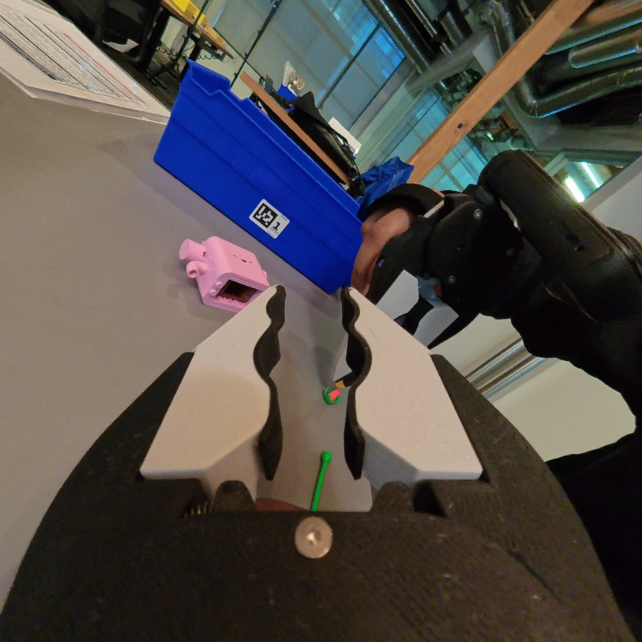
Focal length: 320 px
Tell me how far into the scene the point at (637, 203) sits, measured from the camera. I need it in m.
2.541 m
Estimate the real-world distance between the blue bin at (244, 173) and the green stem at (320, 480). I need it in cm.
31.4 cm
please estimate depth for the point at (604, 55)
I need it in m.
2.195 m
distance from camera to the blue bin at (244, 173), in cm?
34.8 cm
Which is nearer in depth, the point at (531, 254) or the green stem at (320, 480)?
the green stem at (320, 480)
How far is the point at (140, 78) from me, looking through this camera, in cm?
309.3 cm
